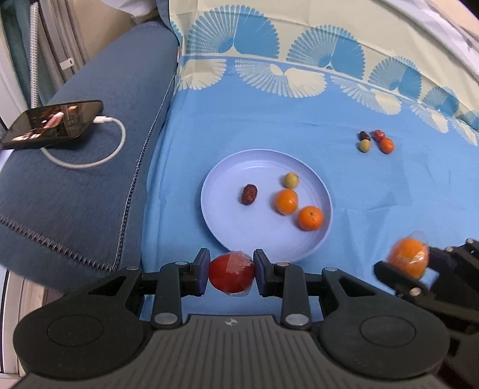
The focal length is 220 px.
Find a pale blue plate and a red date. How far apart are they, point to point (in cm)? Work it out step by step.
Pale blue plate: at (227, 227), depth ≈ 31.9 cm
Red date: at (249, 194), depth ≈ 33.6 cm
Gap across the image ≈ 5.7 cm
Depth gap = 33.6 − 31.9 = 1.7 cm
Straight-line distance = √(gap across the image² + depth gap²) = √(5.7² + 1.7²) = 5.9 cm
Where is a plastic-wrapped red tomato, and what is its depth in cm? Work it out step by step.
Pixel: (231, 275)
Opposite edges: (229, 252), (233, 294)
Size in pixels = √((233 − 229)² + (294 − 252)²) = 42 px
Physical size ≈ 2.6 cm
Distance = focal length × physical size / size in pixels = 220 × 2.6 / 42 = 13.6 cm
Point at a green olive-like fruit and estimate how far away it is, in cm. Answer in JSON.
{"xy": [291, 180], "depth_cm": 35.3}
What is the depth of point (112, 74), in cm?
30.2
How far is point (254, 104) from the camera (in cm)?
49.6
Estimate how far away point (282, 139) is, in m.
0.44
